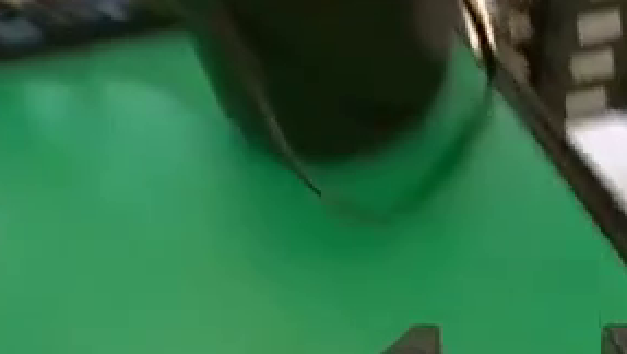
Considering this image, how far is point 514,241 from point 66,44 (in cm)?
37.5

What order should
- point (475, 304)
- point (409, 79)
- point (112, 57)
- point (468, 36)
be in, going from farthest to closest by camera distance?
point (112, 57), point (468, 36), point (409, 79), point (475, 304)

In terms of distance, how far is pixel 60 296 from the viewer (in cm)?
38.2

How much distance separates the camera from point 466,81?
0.484 m

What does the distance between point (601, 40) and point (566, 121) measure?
0.303 feet

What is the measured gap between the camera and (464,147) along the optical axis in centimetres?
43.3

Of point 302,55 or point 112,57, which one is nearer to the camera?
point 302,55

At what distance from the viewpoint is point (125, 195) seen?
0.435 meters

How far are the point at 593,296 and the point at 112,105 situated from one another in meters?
0.339

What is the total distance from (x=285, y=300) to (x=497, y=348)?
0.357ft

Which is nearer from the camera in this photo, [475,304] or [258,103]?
[475,304]

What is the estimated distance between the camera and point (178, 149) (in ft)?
1.524

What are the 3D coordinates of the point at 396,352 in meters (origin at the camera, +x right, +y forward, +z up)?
(0.011, 0.094, -0.024)

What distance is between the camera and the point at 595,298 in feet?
1.092

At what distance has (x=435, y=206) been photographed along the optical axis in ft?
1.302

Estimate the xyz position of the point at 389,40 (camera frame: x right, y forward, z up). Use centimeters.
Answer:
(4.1, 37.2, 7.0)

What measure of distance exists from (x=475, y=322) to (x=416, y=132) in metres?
0.153

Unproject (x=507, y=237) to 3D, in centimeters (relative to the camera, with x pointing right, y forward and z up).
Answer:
(10.6, 37.2, -3.2)

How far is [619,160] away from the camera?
5.106 ft

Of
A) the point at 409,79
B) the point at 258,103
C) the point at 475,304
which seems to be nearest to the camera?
the point at 475,304

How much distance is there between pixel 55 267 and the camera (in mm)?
398

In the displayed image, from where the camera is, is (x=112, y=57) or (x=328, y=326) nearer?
(x=328, y=326)

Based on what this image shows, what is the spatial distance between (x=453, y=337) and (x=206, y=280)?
0.433 ft
